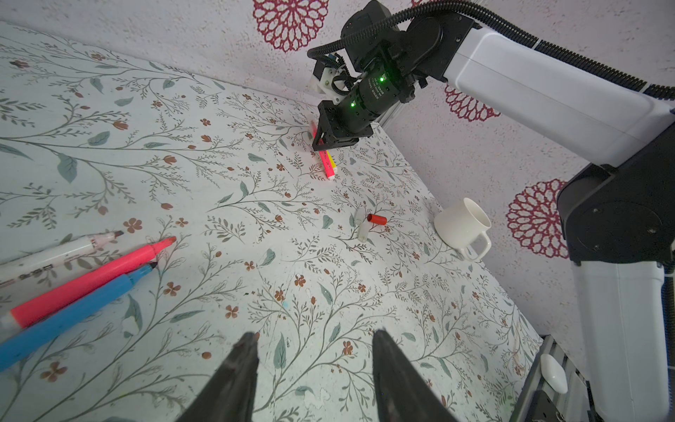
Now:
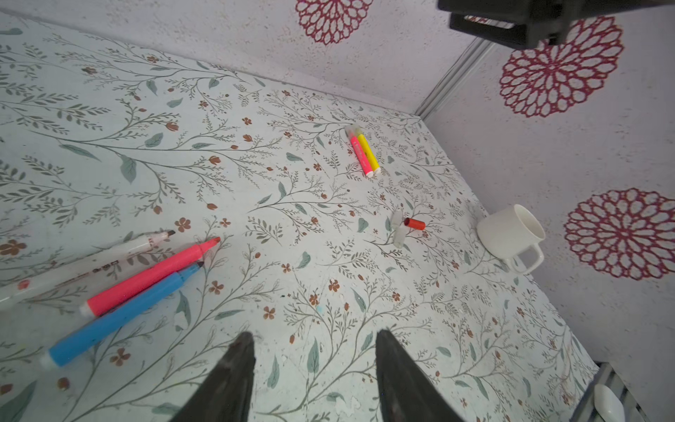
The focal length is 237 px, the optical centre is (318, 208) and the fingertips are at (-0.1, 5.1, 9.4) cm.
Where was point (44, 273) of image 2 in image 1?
out of view
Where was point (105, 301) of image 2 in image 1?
[34, 310]
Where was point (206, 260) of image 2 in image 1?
[161, 261]
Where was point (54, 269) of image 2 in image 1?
out of view
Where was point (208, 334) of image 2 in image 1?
[163, 338]
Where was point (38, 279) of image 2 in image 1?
out of view
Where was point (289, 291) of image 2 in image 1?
[253, 288]
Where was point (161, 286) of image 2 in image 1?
[105, 290]
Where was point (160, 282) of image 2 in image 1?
[105, 286]
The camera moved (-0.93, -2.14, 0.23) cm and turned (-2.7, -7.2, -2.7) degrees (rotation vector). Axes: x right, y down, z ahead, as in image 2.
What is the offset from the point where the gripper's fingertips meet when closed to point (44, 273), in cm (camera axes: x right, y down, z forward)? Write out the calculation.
Same point in image 1: out of view, so can't triangulate
Estimated depth ≈ 18.8 cm
Right of the camera ≈ -21.9 cm
Down from the camera ≈ 4.9 cm
Offset = (right, down, depth) - fingertips = (-21.9, 4.9, 18.8) - (-0.1, 5.1, 9.4) = (-21.8, -0.2, 9.4) cm
Between the fingers? no
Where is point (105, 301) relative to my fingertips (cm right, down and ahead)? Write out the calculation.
Same point in image 1: (34, 310)
Lens distortion: small
With the camera's turn undone = (34, 310) rotated by (2.7, 7.2, 2.7) degrees = (98, 274)
Disparity in y = 274 - 301 = -27 px
Pixels from centre = 274 - 208 = 66 px
Depth = (focal length · move down - pixels from centre · move ahead) / disparity = (237 · (-2.14) - 66 · 0.23) / (-27) = (-507.18 - 15.18) / (-27) = -522.36 / (-27) = 19.3 cm
Right of the camera ≈ -17.3 cm
Down from the camera ≈ 7.1 cm
Offset = (right, down, depth) - fingertips = (-17.3, 7.1, 19.3) - (-0.1, 5.1, 9.4) = (-17.2, 2.0, 9.9) cm
Between the fingers? no
